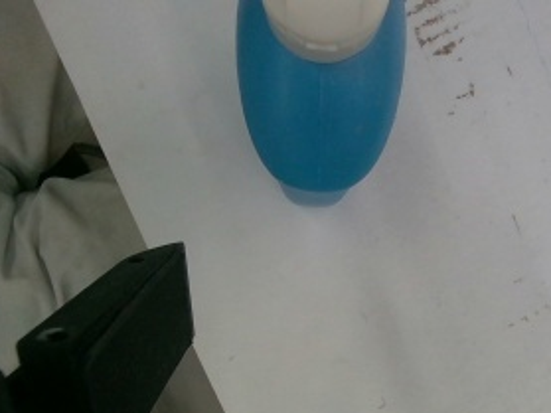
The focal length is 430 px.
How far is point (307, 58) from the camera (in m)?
0.117
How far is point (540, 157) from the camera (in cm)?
29.9
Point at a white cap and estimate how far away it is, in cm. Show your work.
Pixel: (324, 28)
Endpoints: (275, 31), (374, 31)
Apparent span = 374 - 275 = 99 px
True span ≈ 2.5 cm
Distance from the camera = focal length · true span / apparent span = 430 · 2.5 / 99 = 10.9 cm
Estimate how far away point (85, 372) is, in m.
0.061
